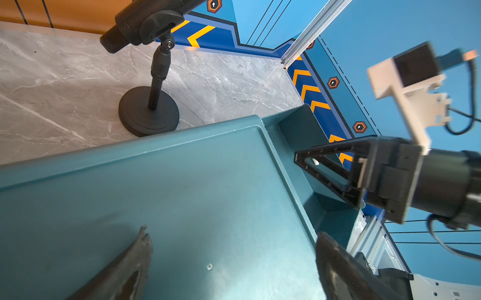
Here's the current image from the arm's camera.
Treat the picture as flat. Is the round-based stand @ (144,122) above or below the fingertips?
above

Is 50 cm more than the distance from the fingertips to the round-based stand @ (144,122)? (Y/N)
Y

